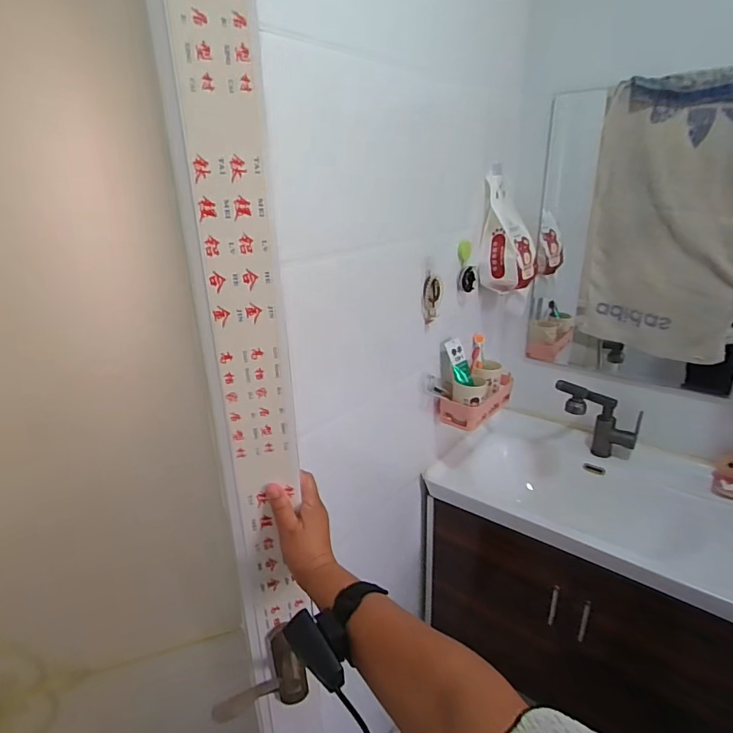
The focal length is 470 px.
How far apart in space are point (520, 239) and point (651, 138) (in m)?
0.36

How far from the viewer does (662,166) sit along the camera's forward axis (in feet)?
3.72

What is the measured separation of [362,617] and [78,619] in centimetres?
47.1

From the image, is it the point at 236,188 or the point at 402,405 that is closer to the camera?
the point at 236,188

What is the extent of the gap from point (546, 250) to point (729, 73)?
1.774 feet

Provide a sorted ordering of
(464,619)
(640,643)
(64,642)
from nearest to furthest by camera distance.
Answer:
(64,642) < (640,643) < (464,619)

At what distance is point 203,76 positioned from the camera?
0.38m

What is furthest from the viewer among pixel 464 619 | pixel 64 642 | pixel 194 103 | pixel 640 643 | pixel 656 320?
pixel 464 619

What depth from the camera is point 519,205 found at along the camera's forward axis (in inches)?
52.83

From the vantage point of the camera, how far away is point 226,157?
1.333 ft

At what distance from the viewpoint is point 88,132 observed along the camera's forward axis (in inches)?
25.60

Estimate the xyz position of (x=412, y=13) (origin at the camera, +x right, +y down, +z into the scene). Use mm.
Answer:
(130, -993, 1330)

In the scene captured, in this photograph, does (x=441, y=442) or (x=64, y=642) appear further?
(x=441, y=442)

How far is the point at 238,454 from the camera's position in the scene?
509mm

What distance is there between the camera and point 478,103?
1369mm

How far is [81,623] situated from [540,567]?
0.95m

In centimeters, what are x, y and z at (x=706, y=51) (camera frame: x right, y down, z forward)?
(72.9, -67.5, 101.4)

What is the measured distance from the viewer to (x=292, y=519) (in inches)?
20.86

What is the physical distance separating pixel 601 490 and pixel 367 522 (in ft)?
2.17

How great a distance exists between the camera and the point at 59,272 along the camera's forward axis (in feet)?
2.23

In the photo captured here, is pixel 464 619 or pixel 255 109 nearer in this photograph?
pixel 255 109

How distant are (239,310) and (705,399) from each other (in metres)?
1.26

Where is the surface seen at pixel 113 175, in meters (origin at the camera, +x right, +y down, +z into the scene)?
(-0.365, -0.276, 0.683)
